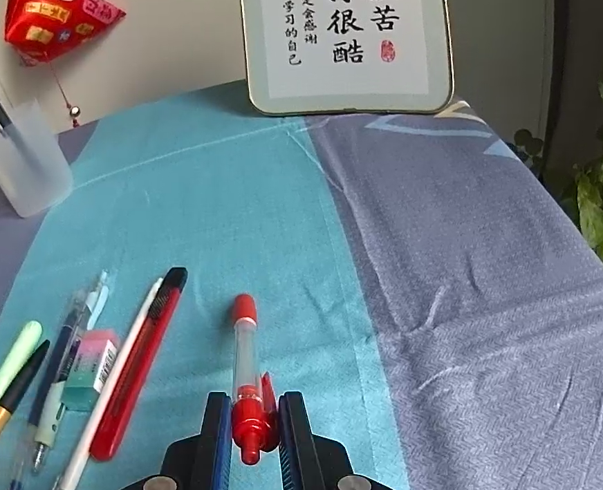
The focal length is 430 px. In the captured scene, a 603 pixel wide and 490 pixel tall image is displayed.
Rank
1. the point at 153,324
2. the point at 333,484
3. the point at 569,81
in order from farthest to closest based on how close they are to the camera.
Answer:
the point at 569,81, the point at 153,324, the point at 333,484

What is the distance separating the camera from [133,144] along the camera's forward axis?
413 millimetres

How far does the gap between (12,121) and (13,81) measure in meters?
0.495

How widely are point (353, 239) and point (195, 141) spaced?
212mm

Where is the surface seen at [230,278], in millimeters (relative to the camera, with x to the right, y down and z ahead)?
(-41, 19, 242)

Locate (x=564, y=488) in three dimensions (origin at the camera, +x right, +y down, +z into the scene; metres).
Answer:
(0.109, 0.091, 0.125)

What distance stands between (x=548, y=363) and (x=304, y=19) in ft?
1.121

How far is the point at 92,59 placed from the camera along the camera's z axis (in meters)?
0.640

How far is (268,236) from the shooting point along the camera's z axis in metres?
0.265

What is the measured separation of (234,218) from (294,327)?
106mm

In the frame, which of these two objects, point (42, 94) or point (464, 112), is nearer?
point (464, 112)

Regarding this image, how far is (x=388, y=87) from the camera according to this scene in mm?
361

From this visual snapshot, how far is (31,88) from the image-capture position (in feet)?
2.142

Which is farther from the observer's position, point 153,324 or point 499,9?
point 499,9

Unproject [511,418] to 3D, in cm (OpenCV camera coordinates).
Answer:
(9.1, 7.0, 15.4)

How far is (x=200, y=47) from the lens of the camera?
0.659 meters

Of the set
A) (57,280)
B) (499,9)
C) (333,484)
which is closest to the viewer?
(333,484)

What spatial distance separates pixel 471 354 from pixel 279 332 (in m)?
0.094

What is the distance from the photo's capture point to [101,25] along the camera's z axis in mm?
576

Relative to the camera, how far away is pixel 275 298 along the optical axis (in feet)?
0.737

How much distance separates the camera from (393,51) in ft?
1.147

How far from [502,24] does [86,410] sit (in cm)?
84.4

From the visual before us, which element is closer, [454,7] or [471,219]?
[471,219]
